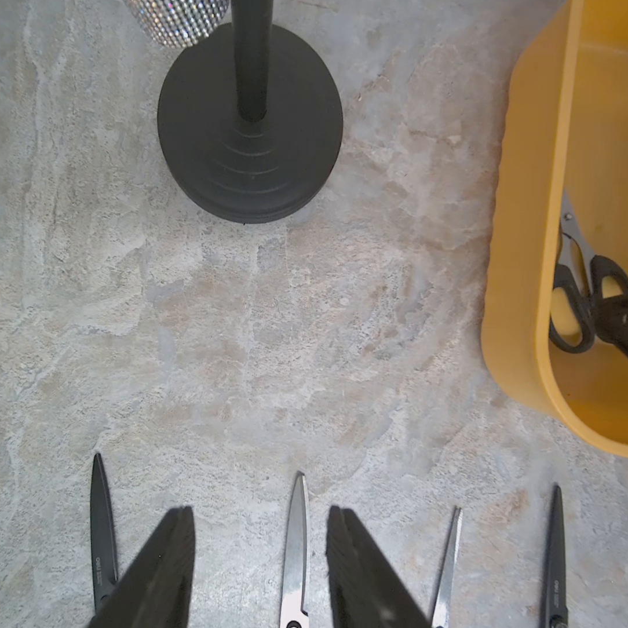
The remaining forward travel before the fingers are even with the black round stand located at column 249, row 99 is 15.5 centimetres.
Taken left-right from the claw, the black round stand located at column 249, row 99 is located 1.0 centimetres left.
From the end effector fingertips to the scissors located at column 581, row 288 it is 24.4 centimetres.
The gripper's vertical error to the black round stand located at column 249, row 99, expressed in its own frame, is 8.1 centimetres up.
